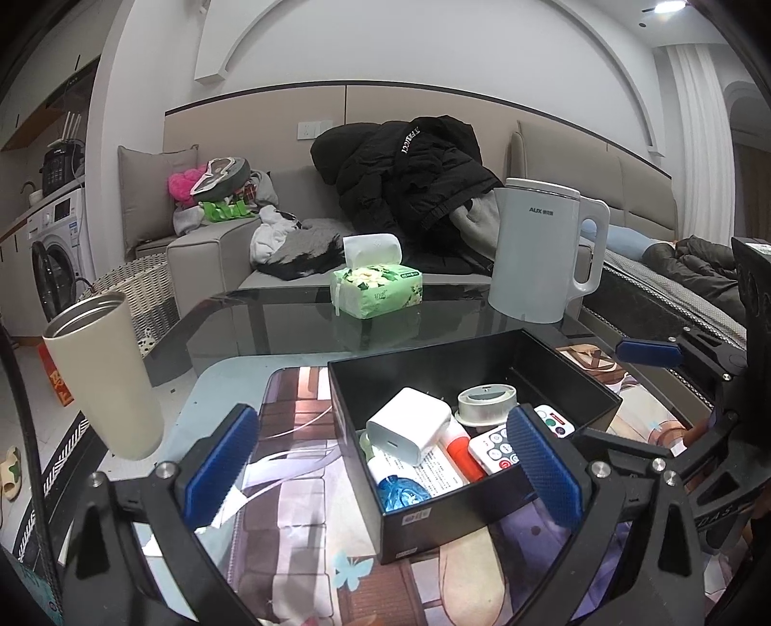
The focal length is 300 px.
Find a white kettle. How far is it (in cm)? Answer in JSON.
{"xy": [540, 251], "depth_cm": 40.0}
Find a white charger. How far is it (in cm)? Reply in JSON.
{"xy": [410, 426], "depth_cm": 17.7}
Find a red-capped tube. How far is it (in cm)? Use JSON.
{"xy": [460, 448], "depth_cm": 19.3}
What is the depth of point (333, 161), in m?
1.068
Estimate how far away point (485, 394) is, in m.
0.232
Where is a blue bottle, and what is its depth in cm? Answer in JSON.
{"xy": [400, 491], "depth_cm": 14.7}
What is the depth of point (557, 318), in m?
0.440
